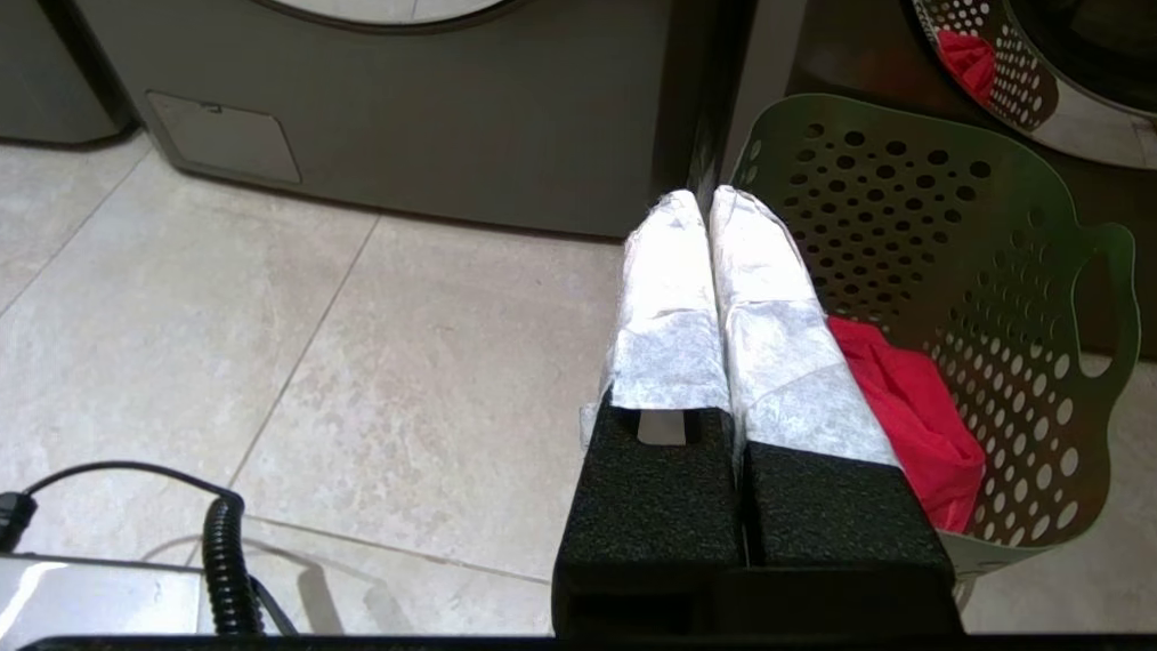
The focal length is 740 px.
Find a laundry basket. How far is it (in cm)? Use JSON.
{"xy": [923, 207], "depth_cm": 72.1}
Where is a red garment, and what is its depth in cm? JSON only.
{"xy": [969, 58], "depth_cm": 61.0}
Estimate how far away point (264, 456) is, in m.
0.72
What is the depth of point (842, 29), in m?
0.63
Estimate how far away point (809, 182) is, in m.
0.73
